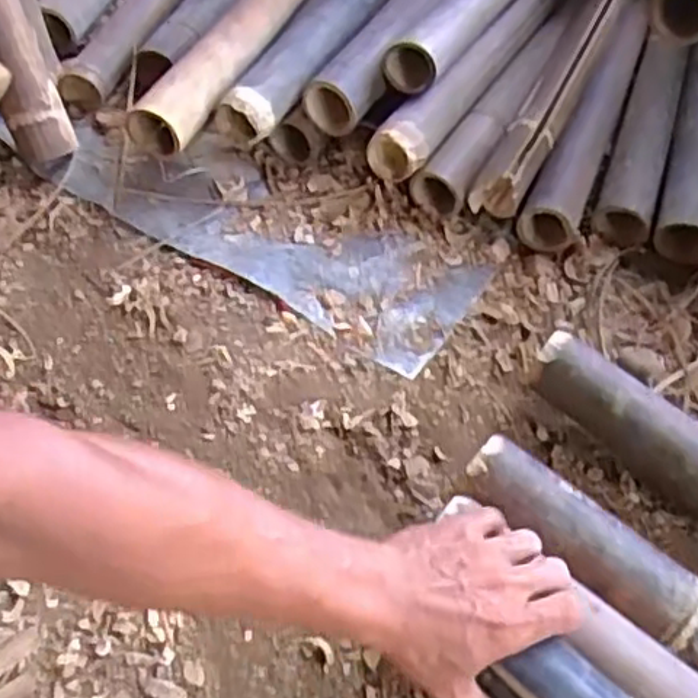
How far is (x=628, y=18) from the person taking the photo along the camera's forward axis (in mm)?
1028

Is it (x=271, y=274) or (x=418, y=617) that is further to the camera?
(x=271, y=274)

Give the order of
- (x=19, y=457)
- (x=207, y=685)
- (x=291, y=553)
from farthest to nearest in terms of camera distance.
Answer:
1. (x=207, y=685)
2. (x=291, y=553)
3. (x=19, y=457)

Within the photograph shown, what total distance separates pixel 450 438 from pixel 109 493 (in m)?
0.407

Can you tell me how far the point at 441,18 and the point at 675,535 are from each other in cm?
55.9

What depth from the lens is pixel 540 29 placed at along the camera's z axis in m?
1.033

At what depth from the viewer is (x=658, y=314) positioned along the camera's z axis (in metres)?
0.832

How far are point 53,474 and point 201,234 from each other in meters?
0.503

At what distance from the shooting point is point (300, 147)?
89.6 centimetres

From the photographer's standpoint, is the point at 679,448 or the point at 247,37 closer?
the point at 679,448

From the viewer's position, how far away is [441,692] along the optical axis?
1.716ft

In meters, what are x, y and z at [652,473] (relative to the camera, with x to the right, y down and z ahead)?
(0.240, 0.096, 0.687)

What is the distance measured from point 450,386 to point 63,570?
439 millimetres

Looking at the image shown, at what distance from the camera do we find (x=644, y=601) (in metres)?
0.603

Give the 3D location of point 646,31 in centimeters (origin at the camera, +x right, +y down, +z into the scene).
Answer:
(38.2, -40.8, 104.1)

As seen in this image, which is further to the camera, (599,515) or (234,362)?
(234,362)

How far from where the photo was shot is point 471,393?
0.755 metres

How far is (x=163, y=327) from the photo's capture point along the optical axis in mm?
758

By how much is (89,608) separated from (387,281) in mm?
391

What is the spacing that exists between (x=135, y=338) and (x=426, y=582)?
371 mm

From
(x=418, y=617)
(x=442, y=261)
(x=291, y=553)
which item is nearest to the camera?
(x=291, y=553)

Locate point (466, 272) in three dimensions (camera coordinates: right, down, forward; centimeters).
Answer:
(11.9, -7.9, 84.9)

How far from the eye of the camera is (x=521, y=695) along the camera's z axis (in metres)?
0.519
